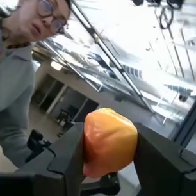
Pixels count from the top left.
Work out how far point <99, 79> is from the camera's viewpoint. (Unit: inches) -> About 198.7 inches.
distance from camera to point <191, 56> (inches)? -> About 122.8 inches.
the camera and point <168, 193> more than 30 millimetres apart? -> Yes.
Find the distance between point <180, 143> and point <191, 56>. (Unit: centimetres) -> About 289.9 centimetres.
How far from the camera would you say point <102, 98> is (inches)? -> About 197.0 inches.
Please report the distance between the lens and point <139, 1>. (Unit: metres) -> About 2.413 metres.
